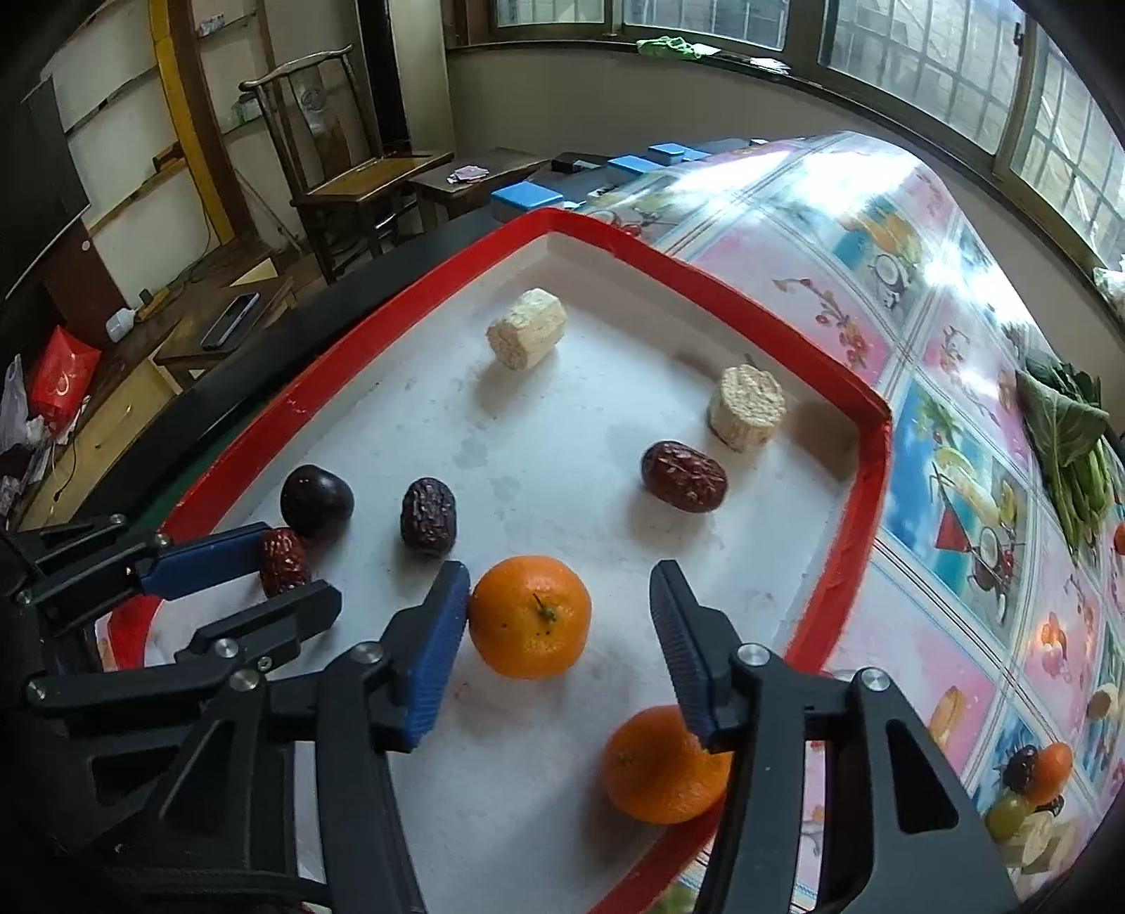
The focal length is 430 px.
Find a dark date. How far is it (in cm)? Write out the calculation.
Position in the image: (677, 474)
Opposite edges: (643, 456), (724, 498)
Span in the image = √((724 − 643)² + (498 − 456)²) = 91 px
Physical span ≈ 3.2 cm
Depth = focal length × physical span / span in the image = 430 × 3.2 / 91 = 15.1 cm
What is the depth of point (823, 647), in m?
0.106
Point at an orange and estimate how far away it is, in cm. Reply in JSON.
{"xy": [658, 775], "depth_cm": 8.5}
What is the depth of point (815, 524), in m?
0.151
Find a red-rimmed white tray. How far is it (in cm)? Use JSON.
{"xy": [510, 823], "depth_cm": 10.0}
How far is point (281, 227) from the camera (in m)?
1.393
